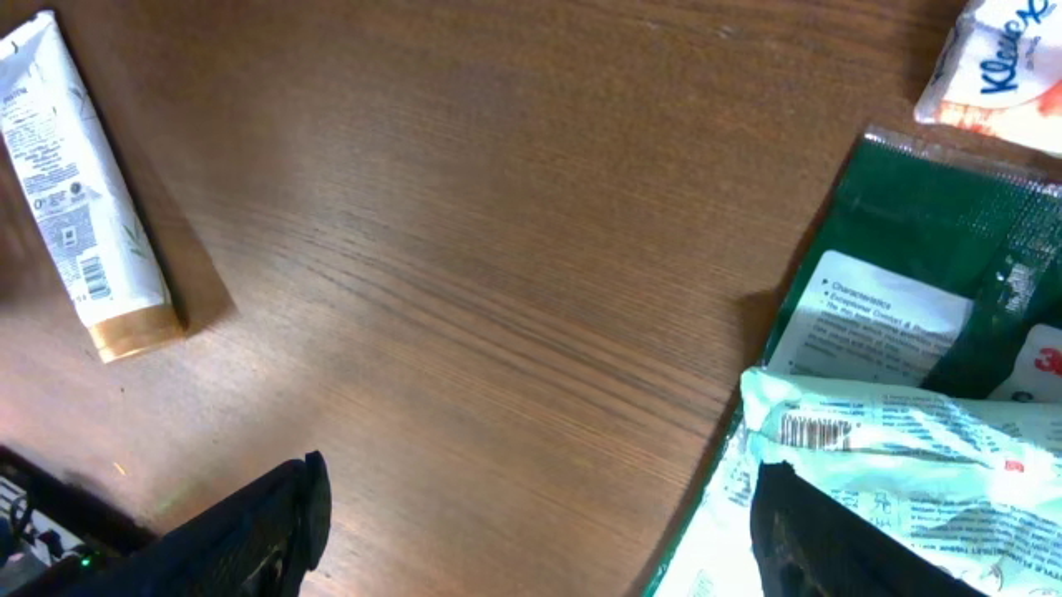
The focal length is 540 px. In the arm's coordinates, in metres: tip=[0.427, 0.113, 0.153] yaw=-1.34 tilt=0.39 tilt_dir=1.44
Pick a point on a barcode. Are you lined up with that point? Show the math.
Barcode: at (817, 433)
Spot straight below the gripper: (659, 279)
Gap right in the picture ≈ 0.065 m
Gap up in the picture ≈ -0.040 m
Picture right, in the arm's axes = (cos(yaw), sin(yaw)) = (cos(-1.34), sin(-1.34)) = (0.229, -0.973)
Picture up, in the arm's axes = (-sin(yaw), cos(yaw)) = (0.973, 0.229)
Move = gap right × picture right + gap up × picture up = 0.065 × (0.229, -0.973) + (-0.040) × (0.973, 0.229) = (-0.024, -0.072) m
Goal = tip + move = (0.427, 0.113) + (-0.024, -0.072) = (0.403, 0.041) m
Distance to move = √((-0.024)² + (-0.072)²) = 0.076 m
Lined up (within 0.02 m)? 0.076 ≥ 0.02, so no
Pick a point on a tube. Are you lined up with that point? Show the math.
Tube: at (57, 143)
Spot straight below the gripper: (659, 279)
Gap right in the picture ≈ -0.357 m
Gap up in the picture ≈ 0.057 m
Picture right, in the arm's axes = (cos(yaw), sin(yaw)) = (cos(-1.34), sin(-1.34)) = (0.229, -0.973)
Picture up, in the arm's axes = (-sin(yaw), cos(yaw)) = (0.973, 0.229)
Move = gap right × picture right + gap up × picture up = -0.357 × (0.229, -0.973) + 0.057 × (0.973, 0.229) = (-0.026, 0.360) m
Goal = tip + move = (0.427, 0.113) + (-0.026, 0.360) = (0.401, 0.473) m
Distance to move = √((-0.026)² + 0.360²) = 0.361 m
Lined up (within 0.02 m)? 0.361 ≥ 0.02, so no
